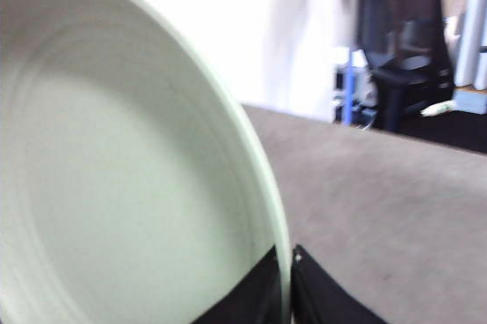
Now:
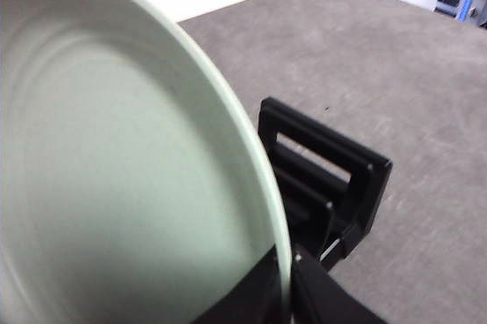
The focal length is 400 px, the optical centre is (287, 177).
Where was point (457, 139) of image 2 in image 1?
[325, 220]
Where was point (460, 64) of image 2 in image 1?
[330, 158]
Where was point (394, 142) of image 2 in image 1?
hidden
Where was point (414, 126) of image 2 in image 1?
[293, 216]
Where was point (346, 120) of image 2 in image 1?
hidden
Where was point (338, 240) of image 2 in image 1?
hidden
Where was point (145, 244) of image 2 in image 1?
out of view
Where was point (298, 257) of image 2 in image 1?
on the gripper
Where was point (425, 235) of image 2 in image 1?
hidden
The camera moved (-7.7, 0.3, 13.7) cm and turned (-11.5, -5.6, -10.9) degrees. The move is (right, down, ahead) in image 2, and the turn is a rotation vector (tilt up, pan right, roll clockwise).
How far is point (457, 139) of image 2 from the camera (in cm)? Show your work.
In image 1: (325, 220)
Lens distortion: small
With the camera's turn undone = (325, 220) rotated by (11.5, 5.6, 10.9) degrees = (363, 150)
Disparity in x = 363 - 457 = -94 px
Pixels from centre = 363 - 287 = 76 px
Depth = (focal length * move right - pixels from centre * move ahead) / disparity = (400 * (-7.7) - 76 * 13.7) / (-94) = (-3080 - 1041.2) / (-94) = -4121.2 / (-94) = 43.8 cm
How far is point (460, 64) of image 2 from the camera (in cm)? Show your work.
In image 1: (330, 158)
Lens distortion: small
With the camera's turn undone = (330, 158) rotated by (11.5, 5.6, 10.9) degrees = (383, 88)
Disparity in x = 383 - 460 = -77 px
Pixels from centre = 383 - 287 = 96 px
Depth = (focal length * move right - pixels from centre * move ahead) / disparity = (400 * (-7.7) - 96 * 13.7) / (-77) = (-3080 - 1315.2) / (-77) = -4395.2 / (-77) = 57.1 cm
